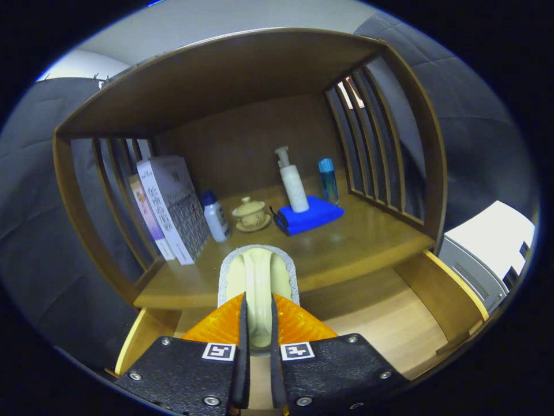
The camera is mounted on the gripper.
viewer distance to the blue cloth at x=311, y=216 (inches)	15.9
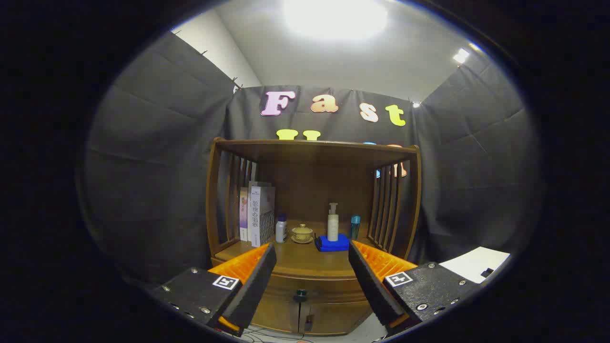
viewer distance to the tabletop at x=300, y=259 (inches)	16.7
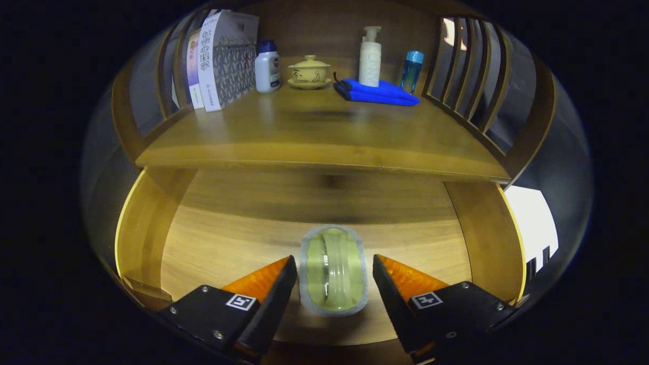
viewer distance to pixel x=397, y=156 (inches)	6.1
